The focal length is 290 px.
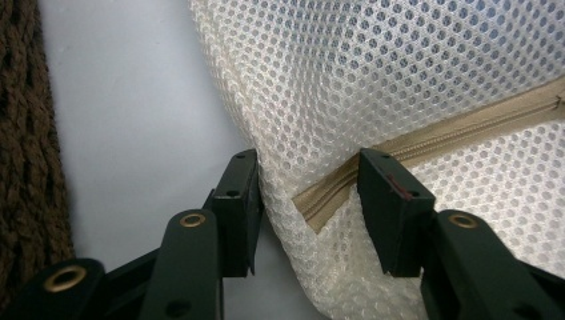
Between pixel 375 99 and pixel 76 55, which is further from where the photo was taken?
pixel 76 55

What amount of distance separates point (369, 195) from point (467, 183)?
38 mm

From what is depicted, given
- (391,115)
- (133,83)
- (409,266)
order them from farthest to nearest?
(133,83) > (391,115) > (409,266)

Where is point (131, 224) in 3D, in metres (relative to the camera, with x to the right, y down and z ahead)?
(-0.054, 0.023, 0.103)

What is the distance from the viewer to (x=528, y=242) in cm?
8.8

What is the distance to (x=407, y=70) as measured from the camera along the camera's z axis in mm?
95

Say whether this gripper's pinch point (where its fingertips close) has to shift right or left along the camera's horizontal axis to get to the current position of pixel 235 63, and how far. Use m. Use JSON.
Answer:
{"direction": "left", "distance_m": 0.027}

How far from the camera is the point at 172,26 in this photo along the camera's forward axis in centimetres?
14.6

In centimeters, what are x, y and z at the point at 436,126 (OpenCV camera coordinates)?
(5.2, -1.1, 9.6)

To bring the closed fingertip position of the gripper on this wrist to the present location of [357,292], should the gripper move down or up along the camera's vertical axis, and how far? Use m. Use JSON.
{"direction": "down", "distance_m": 0.029}

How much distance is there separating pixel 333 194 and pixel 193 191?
0.05 metres

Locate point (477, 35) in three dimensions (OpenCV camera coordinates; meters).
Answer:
(0.064, -0.041, 0.094)

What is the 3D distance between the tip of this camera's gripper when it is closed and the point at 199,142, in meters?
0.05

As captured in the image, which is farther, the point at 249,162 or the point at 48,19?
the point at 48,19

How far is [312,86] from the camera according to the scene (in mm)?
96

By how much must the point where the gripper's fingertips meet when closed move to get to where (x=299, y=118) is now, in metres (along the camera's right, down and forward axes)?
(-0.005, -0.020, -0.019)

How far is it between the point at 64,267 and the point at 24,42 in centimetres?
11.9

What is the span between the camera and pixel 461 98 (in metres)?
0.10

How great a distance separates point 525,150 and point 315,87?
0.248 feet

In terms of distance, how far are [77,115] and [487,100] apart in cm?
15.8

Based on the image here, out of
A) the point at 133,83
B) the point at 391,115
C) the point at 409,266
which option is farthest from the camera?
the point at 133,83

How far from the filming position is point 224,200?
2.62 inches

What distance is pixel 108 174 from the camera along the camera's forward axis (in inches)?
4.38

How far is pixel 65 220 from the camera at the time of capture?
0.315 ft

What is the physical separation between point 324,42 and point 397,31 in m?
0.02

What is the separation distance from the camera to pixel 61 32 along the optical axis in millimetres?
143

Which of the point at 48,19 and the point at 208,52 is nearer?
the point at 208,52
